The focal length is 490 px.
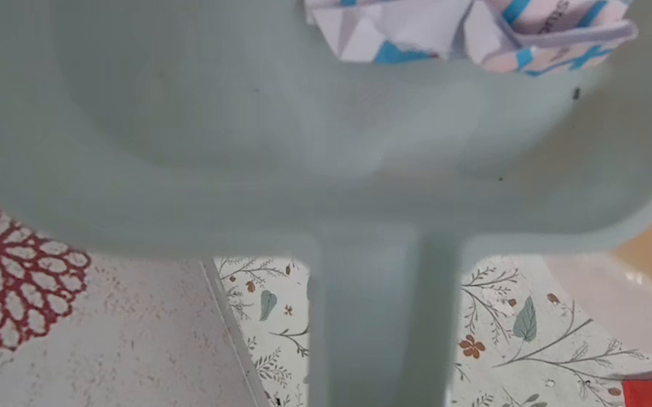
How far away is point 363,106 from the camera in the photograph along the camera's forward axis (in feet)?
0.328

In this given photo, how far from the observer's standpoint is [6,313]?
0.451 m

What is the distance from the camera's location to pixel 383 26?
0.095 metres

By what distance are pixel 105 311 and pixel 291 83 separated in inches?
19.00

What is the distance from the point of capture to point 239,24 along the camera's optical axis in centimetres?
9.3

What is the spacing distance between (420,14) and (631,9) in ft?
0.151

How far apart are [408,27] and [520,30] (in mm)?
26

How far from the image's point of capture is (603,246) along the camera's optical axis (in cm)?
7.8

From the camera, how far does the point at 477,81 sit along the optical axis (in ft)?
0.333

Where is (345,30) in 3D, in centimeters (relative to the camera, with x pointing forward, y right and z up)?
(9.4, 0.4, 3.2)

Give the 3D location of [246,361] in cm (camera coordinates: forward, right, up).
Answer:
(54.0, -8.2, -15.4)

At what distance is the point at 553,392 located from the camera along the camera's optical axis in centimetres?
36.8

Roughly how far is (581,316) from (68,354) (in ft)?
1.438

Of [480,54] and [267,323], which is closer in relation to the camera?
[480,54]

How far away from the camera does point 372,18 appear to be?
94 mm

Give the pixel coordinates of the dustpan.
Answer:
(132,49)

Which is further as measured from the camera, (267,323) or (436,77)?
(267,323)
